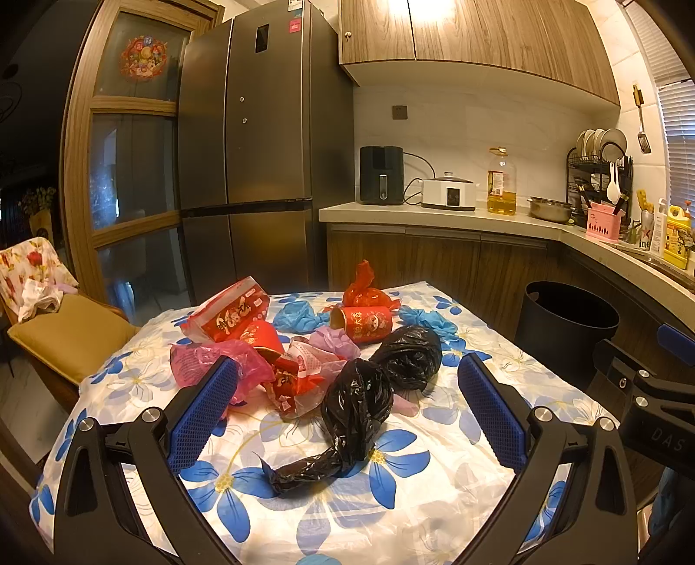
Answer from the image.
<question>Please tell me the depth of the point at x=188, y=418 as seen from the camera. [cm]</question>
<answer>6.6 centimeters</answer>
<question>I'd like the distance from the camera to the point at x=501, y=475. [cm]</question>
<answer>18.6 centimeters</answer>
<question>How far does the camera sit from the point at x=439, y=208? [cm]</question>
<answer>112.9 centimeters</answer>
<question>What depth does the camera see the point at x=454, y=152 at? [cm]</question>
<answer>127.1 centimeters</answer>
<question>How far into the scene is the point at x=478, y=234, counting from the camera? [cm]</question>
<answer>90.1 centimeters</answer>
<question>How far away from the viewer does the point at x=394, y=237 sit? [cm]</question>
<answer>99.9 centimeters</answer>
